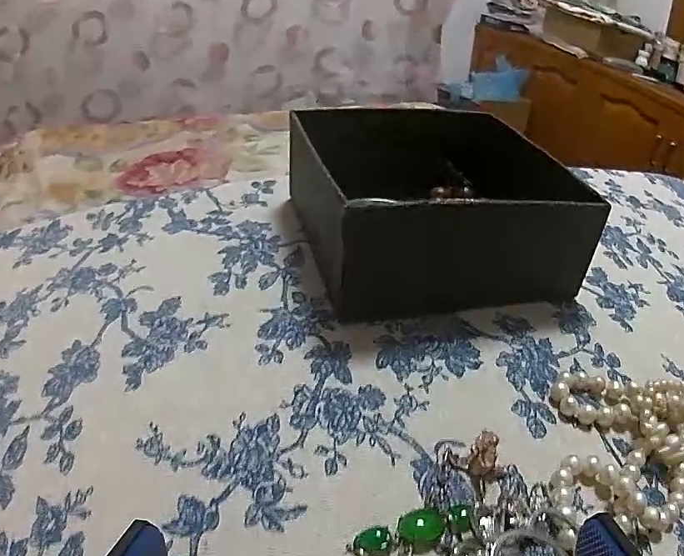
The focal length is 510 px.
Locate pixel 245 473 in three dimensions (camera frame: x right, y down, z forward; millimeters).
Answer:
(-32, 63, 156)

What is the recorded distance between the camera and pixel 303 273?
25.0 cm

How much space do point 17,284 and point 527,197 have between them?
287 millimetres

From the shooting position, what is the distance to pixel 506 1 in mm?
1970

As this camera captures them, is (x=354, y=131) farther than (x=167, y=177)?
No

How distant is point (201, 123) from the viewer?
130.6 centimetres

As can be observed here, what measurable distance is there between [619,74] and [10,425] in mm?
1792

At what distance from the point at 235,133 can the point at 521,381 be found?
1183mm

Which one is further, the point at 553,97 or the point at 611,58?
the point at 553,97

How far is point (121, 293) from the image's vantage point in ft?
0.767

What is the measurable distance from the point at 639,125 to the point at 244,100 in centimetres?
148.0

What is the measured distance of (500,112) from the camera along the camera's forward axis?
1819mm

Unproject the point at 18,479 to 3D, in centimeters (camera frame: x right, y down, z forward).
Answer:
(-11.7, 6.5, 14.6)

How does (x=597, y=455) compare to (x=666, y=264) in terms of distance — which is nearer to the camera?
(x=597, y=455)

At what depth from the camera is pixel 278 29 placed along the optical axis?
189.3 centimetres

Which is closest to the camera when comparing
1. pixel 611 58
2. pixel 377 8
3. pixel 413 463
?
pixel 413 463

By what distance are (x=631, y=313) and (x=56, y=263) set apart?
31.3 cm

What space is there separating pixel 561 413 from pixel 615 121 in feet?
5.379

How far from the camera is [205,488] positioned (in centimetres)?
15.0

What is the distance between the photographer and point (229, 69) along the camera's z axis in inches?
75.85

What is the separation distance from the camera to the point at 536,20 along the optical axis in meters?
1.823

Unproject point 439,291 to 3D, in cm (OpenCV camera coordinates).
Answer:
(4.2, 0.5, 22.0)

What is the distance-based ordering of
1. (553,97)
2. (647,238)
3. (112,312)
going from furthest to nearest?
(553,97), (647,238), (112,312)
